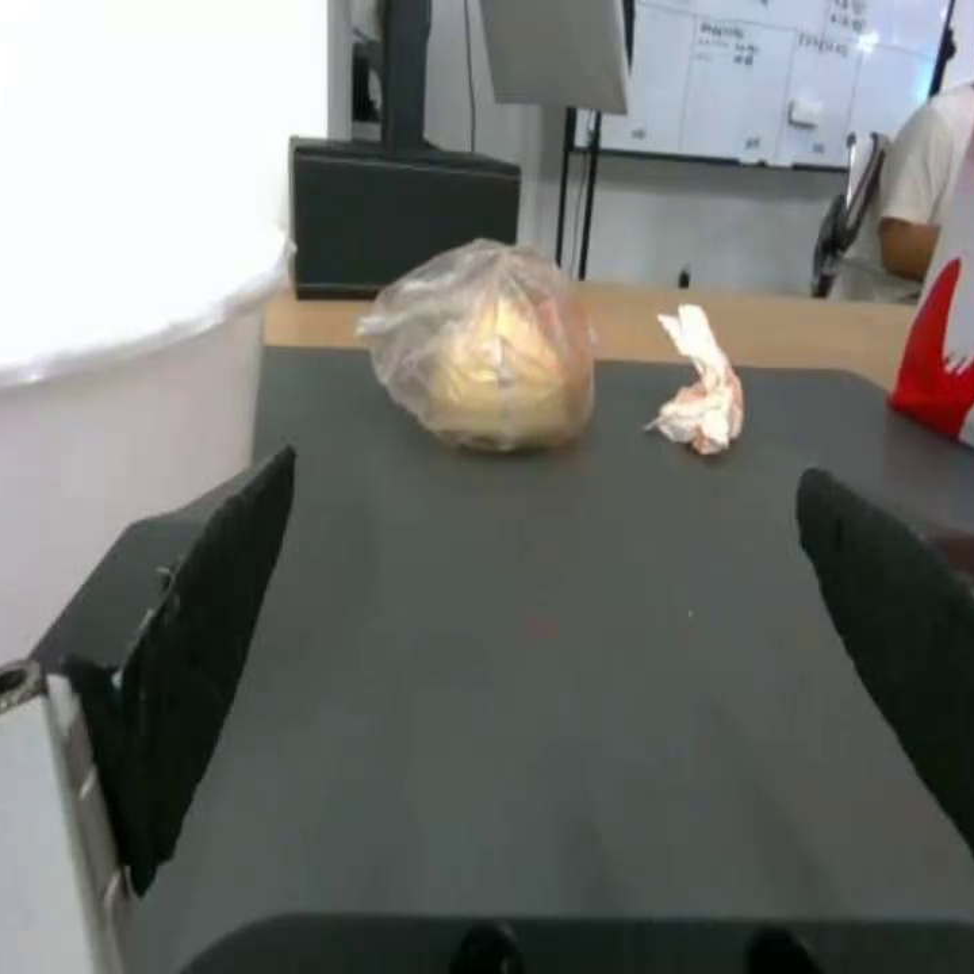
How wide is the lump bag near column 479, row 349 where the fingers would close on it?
0.107 m, roughly.
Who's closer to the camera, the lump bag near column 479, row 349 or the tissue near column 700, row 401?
The lump bag, I think.
